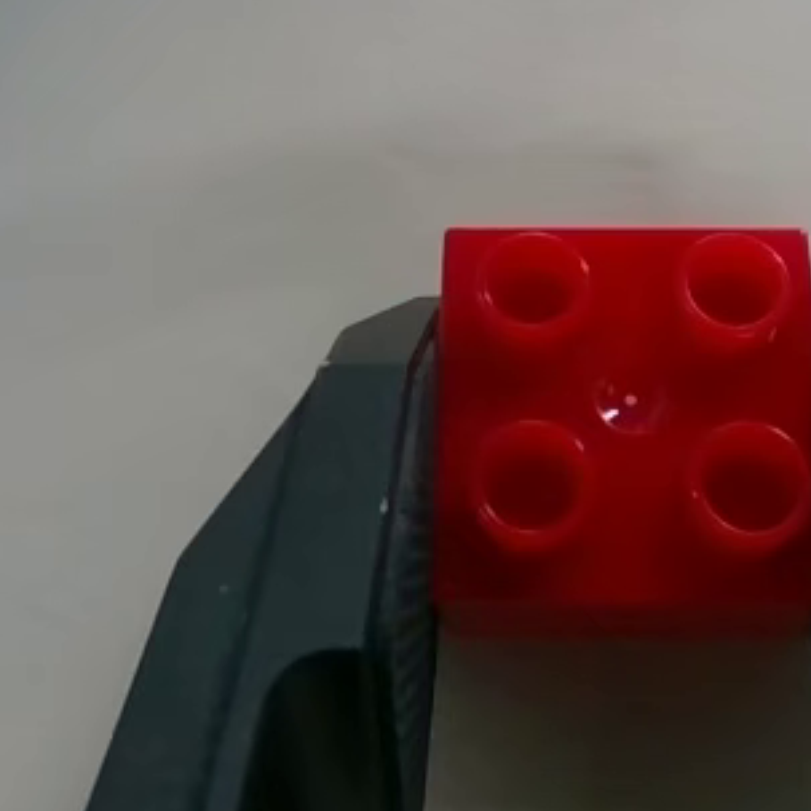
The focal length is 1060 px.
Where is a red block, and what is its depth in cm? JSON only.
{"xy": [635, 424], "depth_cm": 8.4}
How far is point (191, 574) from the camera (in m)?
0.07
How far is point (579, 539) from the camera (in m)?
0.08
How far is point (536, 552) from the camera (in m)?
0.08
